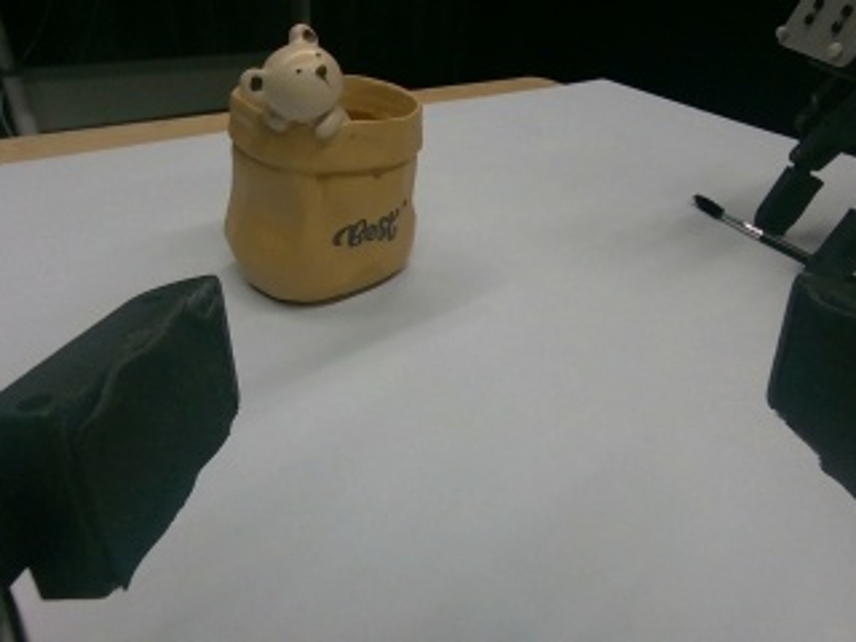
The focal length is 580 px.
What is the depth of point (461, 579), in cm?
15.6
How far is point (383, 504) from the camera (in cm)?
17.3
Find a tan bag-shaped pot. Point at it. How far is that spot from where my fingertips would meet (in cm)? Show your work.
Where the fingertips would meet: pixel (488, 295), depth ≈ 10.8 cm
Tan bag-shaped pot: pixel (322, 207), depth ≈ 22.5 cm
Forward = object depth - fingertip depth = 22.5 - 10.8 = 11.7 cm
Right of the fingertips ≈ -5.9 cm
Down from the fingertips ≈ -3.9 cm
Straight-line distance = sqrt(forward^2 + right^2 + down^2) = sqrt(11.7^2 + (-5.9)^2 + (-3.9)^2) = 13.7 cm
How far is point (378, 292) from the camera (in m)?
0.265
